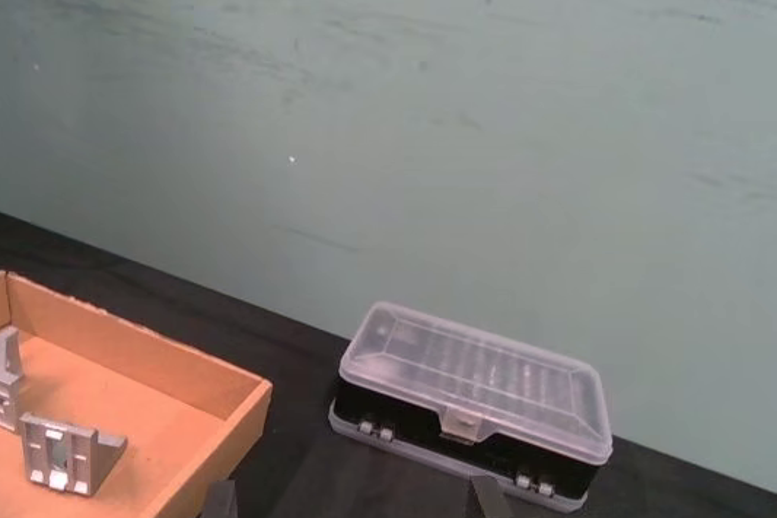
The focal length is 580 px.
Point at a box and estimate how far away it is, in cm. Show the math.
Pixel: (464, 400)
Opposite edges: (343, 358), (609, 450)
Span in the image = √((609 − 343)² + (450 − 358)²) = 281 px
Physical span ≈ 15.1 cm
Depth = focal length × physical span / span in the image = 580 × 15.1 / 281 = 31.2 cm
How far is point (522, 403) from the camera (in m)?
0.331
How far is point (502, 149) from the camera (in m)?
0.596
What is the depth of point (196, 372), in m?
0.338
